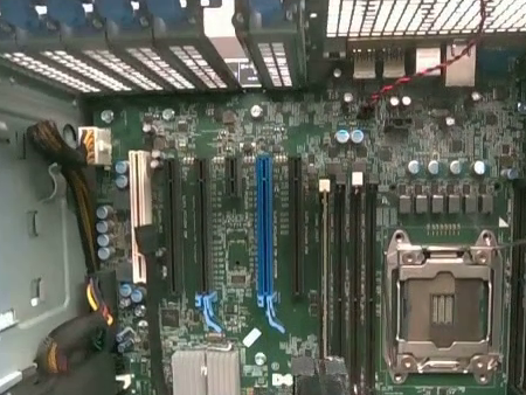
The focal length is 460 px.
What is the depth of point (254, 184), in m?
0.307
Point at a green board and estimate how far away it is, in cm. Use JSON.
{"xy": [450, 124], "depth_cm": 28.6}
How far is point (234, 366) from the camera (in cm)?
31.0
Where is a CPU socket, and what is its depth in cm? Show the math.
Pixel: (443, 288)
Edge pixels: (442, 244), (442, 372)
Span in pixels = 372 - 244 = 128 px
True span ~ 8.5 cm
Distance = focal length * true span / span in pixels = 460 * 8.5 / 128 = 30.5 cm
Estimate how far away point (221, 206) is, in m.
0.310
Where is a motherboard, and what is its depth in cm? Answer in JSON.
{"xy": [396, 235], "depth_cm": 30.4}
